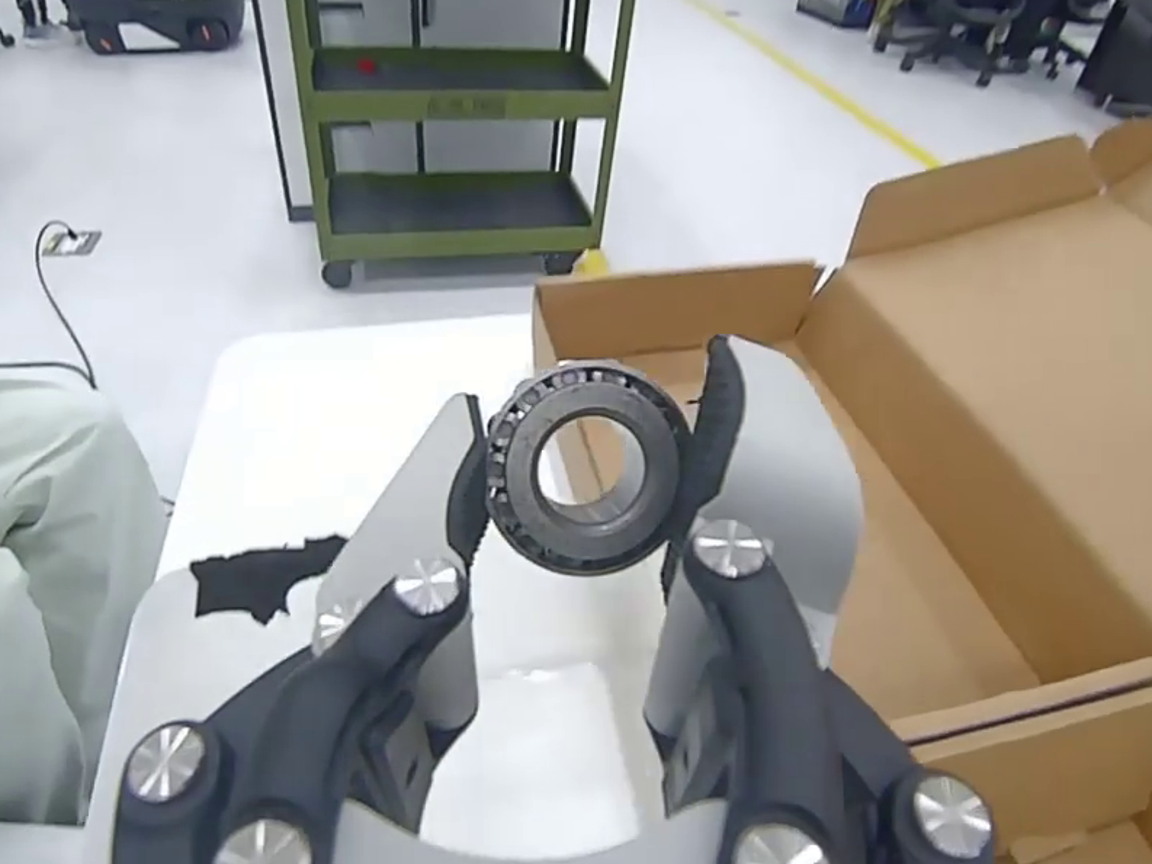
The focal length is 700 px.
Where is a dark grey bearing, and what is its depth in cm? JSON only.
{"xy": [606, 536], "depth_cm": 12.0}
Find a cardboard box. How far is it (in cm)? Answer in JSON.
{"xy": [1122, 392], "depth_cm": 36.0}
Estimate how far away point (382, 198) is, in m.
1.65
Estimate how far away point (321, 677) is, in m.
0.07
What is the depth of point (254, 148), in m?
2.20
